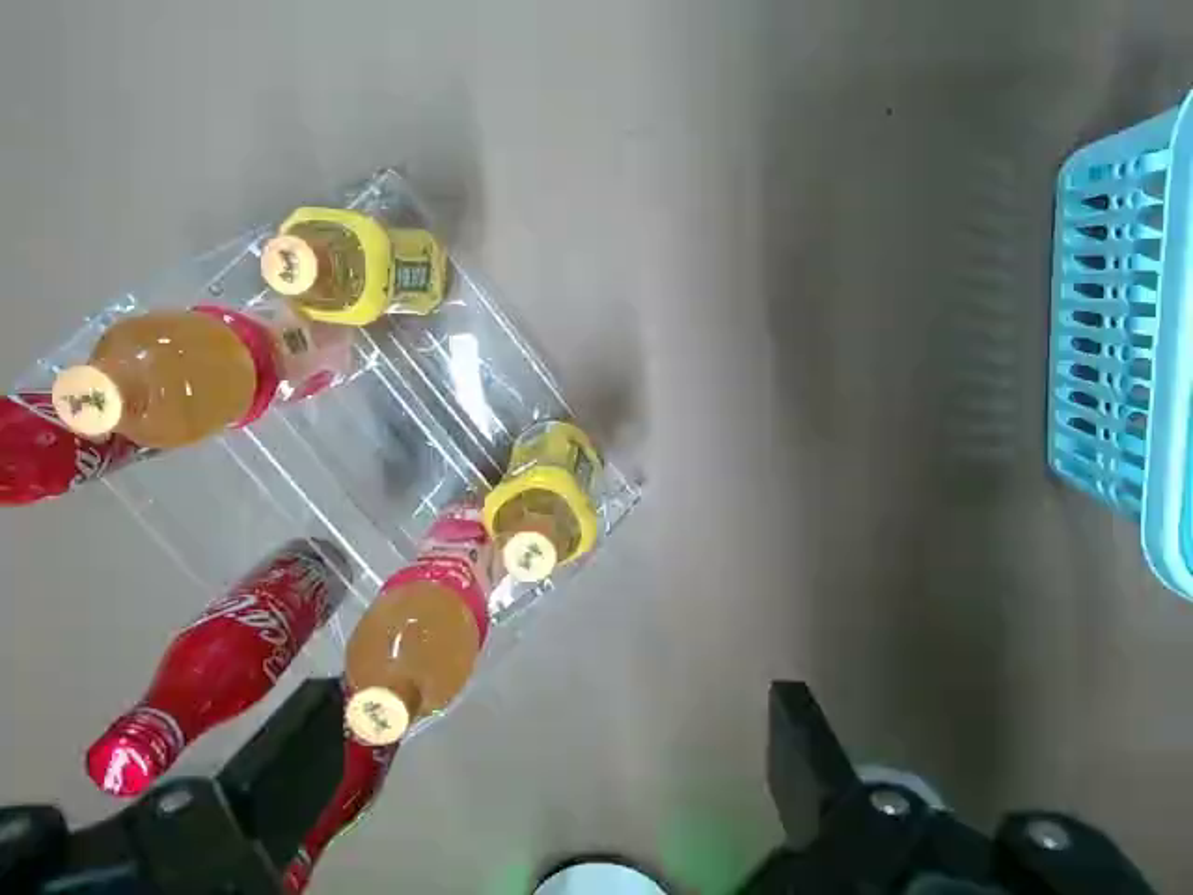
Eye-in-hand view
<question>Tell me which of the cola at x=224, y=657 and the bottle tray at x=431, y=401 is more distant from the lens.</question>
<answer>The bottle tray.</answer>
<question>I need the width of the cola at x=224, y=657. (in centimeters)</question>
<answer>4.8 centimeters.</answer>
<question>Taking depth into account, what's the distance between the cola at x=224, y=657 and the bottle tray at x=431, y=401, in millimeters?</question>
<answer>287 millimeters.</answer>
